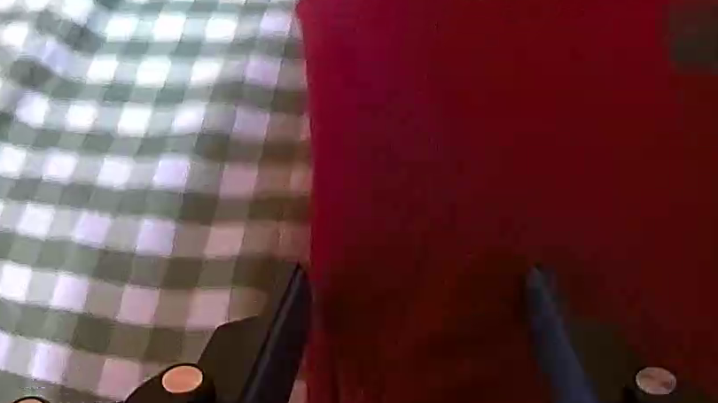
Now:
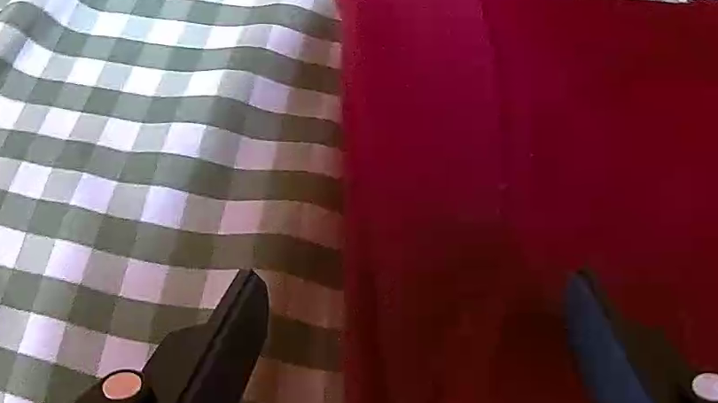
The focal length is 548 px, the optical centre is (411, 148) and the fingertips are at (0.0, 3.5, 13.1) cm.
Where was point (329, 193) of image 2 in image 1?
[305, 210]
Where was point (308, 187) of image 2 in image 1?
[286, 206]
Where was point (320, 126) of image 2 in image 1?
[299, 147]
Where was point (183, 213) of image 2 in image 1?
[172, 240]
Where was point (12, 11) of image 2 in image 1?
[12, 66]
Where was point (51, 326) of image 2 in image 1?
[57, 351]
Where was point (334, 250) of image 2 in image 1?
[313, 265]
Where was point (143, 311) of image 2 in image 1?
[138, 333]
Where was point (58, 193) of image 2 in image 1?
[62, 230]
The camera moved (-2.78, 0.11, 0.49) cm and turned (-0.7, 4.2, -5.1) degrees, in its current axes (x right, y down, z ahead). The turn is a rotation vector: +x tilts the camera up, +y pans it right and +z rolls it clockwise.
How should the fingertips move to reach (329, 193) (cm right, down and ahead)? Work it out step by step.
Same point in image 1: (305, 210)
Lens distortion: small
Corrected for the turn = (305, 210) rotated by (0.7, -4.2, 5.1) degrees = (258, 193)
Shift in x = 258 - 329 = -71 px
Pixels from centre = 258 - 411 = -153 px
Depth = (focal length × move right - pixels from centre × move ahead) / shift = (548 × (-2.78) - (-153) × 0.49) / (-71) = (-1523.44 - (-74.97)) / (-71) = -1448.47 / (-71) = 20.4 cm
Right of the camera = (x - centre x) × depth / focal length = (329 - 411) × 20.4 / 548 = -3.1 cm
Down from the camera = (y - centre y) × depth / focal length = (193 - 148) × 20.4 / 548 = 1.7 cm
Offset = (right, down, depth) - fingertips = (-3.1, 1.7, 20.4) - (0.0, 3.5, 13.1) = (-3.1, -1.8, 7.3) cm
Between the fingers? no
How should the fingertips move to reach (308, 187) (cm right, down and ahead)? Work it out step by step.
Same point in image 1: (286, 206)
Lens distortion: small
Corrected for the turn = (286, 206) rotated by (0.7, -4.2, 5.1) degrees = (239, 187)
Shift in x = 239 - 308 = -69 px
Pixels from centre = 239 - 411 = -172 px
Depth = (focal length × move right - pixels from centre × move ahead) / shift = (548 × (-2.78) - (-172) × 0.49) / (-69) = (-1523.44 - (-84.28)) / (-69) = -1439.16 / (-69) = 20.9 cm
Right of the camera = (x - centre x) × depth / focal length = (308 - 411) × 20.9 / 548 = -3.9 cm
Down from the camera = (y - centre y) × depth / focal length = (187 - 148) × 20.9 / 548 = 1.5 cm
Offset = (right, down, depth) - fingertips = (-3.9, 1.5, 20.9) - (0.0, 3.5, 13.1) = (-3.9, -2.0, 7.8) cm
Between the fingers? no
